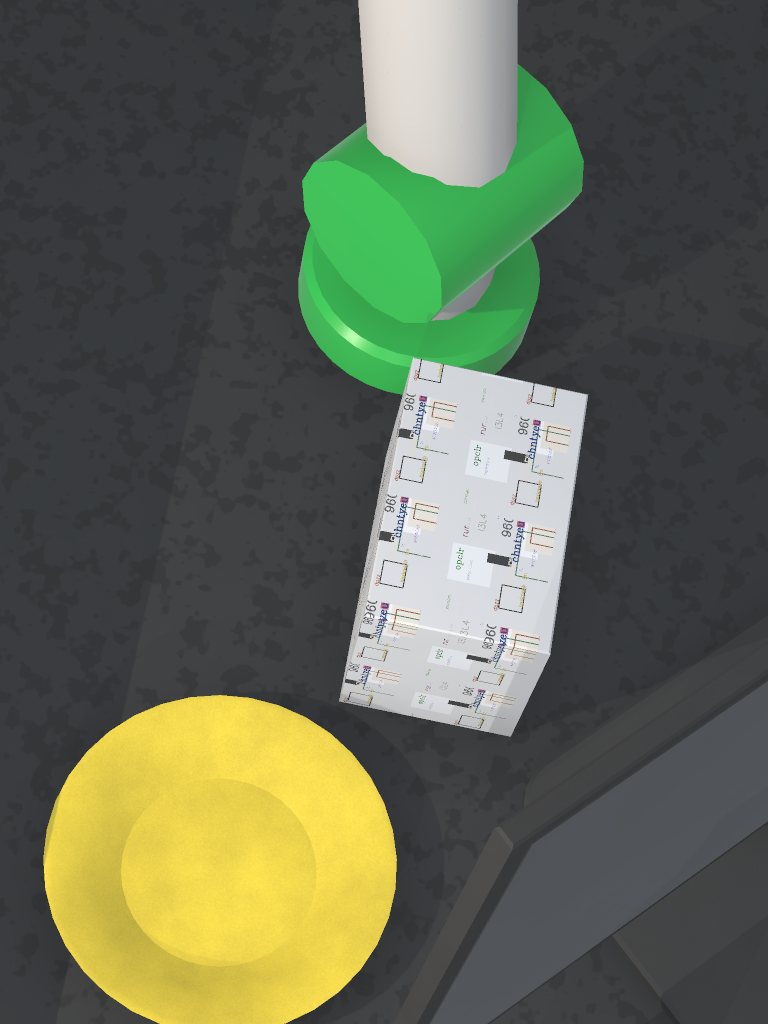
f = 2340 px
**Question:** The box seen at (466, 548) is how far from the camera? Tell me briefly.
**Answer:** Roughly 40.2 in from the viewpoint.

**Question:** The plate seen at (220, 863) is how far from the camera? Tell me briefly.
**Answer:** Roughly 41.0 in from the viewpoint.

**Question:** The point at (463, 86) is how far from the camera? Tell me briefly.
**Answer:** Roughly 39.7 in from the viewpoint.

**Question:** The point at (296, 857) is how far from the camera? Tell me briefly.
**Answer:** Roughly 41.2 in from the viewpoint.

